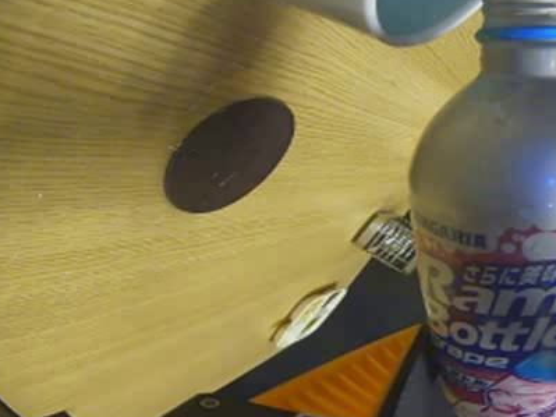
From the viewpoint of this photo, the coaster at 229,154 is 267 mm away.
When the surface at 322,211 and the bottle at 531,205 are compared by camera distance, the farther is the surface at 322,211.
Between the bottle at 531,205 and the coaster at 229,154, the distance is 207 mm.
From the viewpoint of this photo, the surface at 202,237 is 307 mm away.
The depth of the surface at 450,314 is 108 mm.
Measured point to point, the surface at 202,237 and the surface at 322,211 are 164 mm apart.
